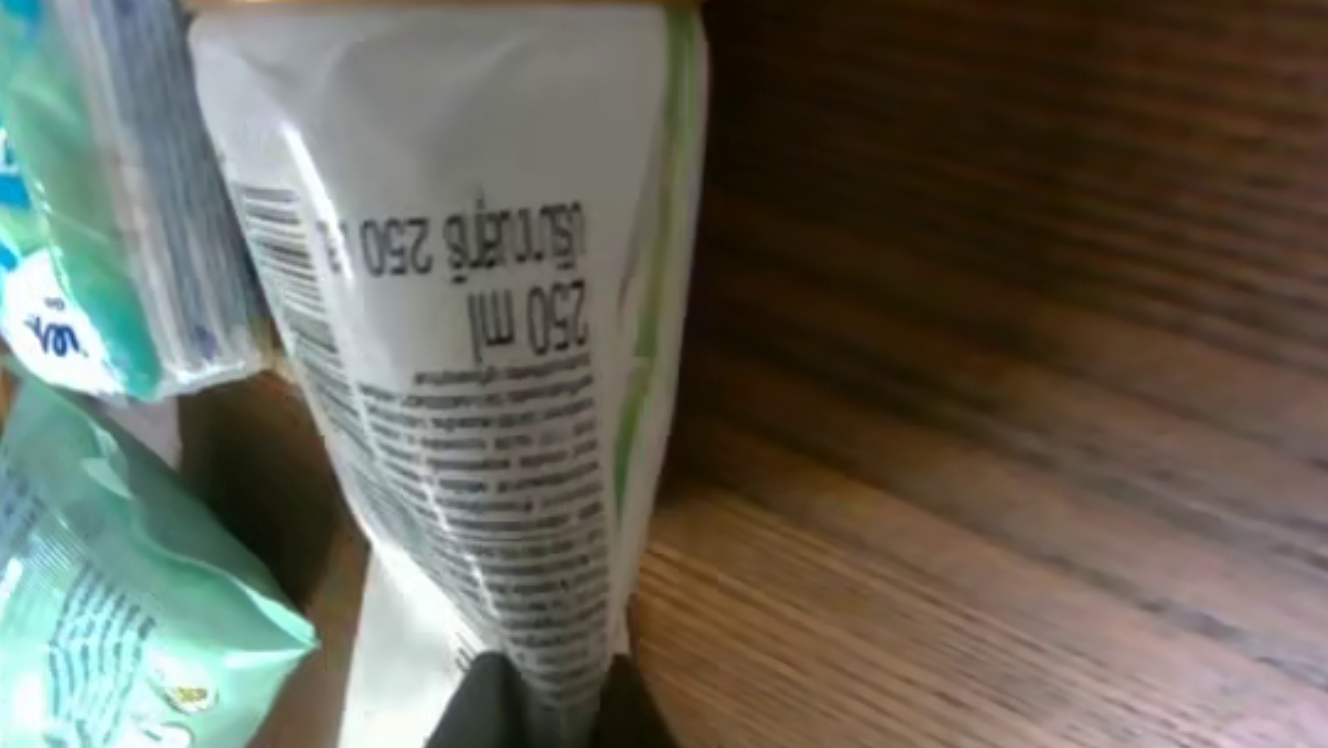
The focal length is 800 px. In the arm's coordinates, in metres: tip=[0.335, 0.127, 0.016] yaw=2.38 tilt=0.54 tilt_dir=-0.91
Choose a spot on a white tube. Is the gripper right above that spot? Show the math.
White tube: at (458, 143)
Where the gripper would land: (655, 579)
Error right in the picture ≈ -0.003 m
Error up in the picture ≈ 0.062 m
Picture right, in the arm's axes = (cos(yaw), sin(yaw)) = (cos(2.38), sin(2.38)) = (-0.724, 0.690)
Picture up, in the arm's axes = (-sin(yaw), cos(yaw)) = (-0.690, -0.724)
Move = error right * picture right + error up * picture up = -0.003 * (-0.724, 0.690) + 0.062 * (-0.690, -0.724) = (-0.041, -0.047) m
Target = tip + move = (0.335, 0.127) + (-0.041, -0.047) = (0.294, 0.080) m
Distance to move = sqrt((-0.041)^2 + (-0.047)^2) = 0.062 m
Lined up (within 0.02 m)? 0.062 >= 0.02, so no
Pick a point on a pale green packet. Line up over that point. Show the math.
Pale green packet: at (126, 643)
Where the gripper would land: (655, 579)
Error right in the picture ≈ -0.089 m
Error up in the picture ≈ -0.027 m
Picture right, in the arm's axes = (cos(yaw), sin(yaw)) = (cos(2.38), sin(2.38)) = (-0.724, 0.690)
Picture up, in the arm's axes = (-sin(yaw), cos(yaw)) = (-0.690, -0.724)
Move = error right * picture right + error up * picture up = -0.089 * (-0.724, 0.690) + (-0.027) * (-0.690, -0.724) = (0.083, -0.042) m
Target = tip + move = (0.335, 0.127) + (0.083, -0.042) = (0.418, 0.085) m
Distance to move = sqrt(0.083^2 + (-0.042)^2) = 0.093 m
Lined up before the move (within 0.02 m)? 0.093 >= 0.02, so no
